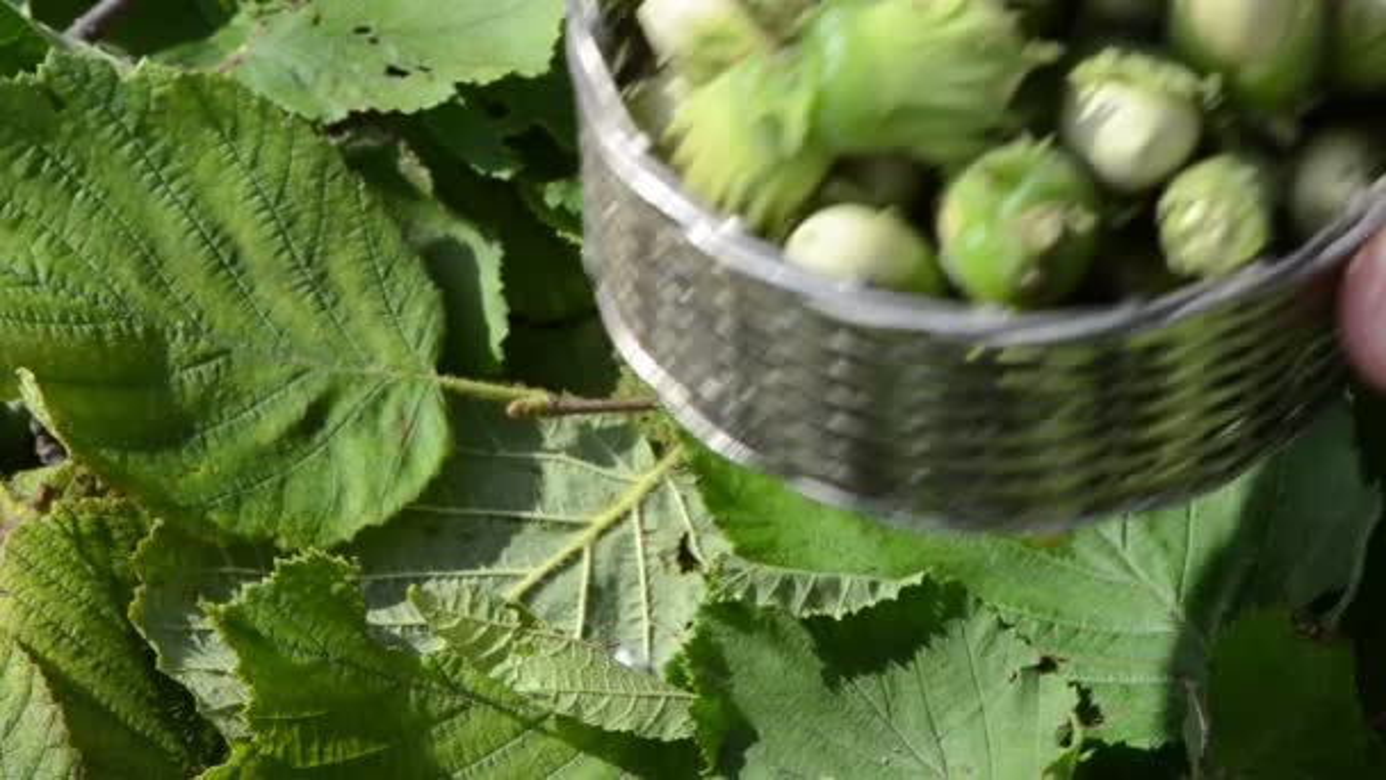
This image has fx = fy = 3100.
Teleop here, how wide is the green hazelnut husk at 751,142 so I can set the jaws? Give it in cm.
2.1 cm or so.
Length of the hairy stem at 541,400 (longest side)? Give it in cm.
Best guess, 3.6 cm.
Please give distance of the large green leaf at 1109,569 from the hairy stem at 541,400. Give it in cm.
~9.8 cm
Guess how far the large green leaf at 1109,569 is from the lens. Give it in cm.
Roughly 47.6 cm.
